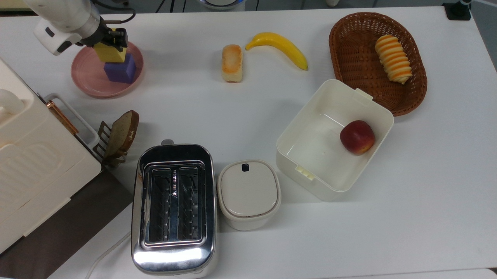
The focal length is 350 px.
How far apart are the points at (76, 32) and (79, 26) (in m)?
0.019
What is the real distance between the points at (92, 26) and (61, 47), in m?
0.073
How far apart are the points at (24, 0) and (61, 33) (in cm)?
11.2
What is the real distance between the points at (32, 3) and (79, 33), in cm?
12.6
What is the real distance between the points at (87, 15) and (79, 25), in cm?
2.4
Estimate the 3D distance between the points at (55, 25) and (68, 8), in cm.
7.1
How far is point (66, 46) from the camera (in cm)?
69.5
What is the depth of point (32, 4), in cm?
56.0
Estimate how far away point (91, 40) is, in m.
0.741
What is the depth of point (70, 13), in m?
0.609
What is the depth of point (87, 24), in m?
0.673
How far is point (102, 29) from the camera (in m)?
0.748
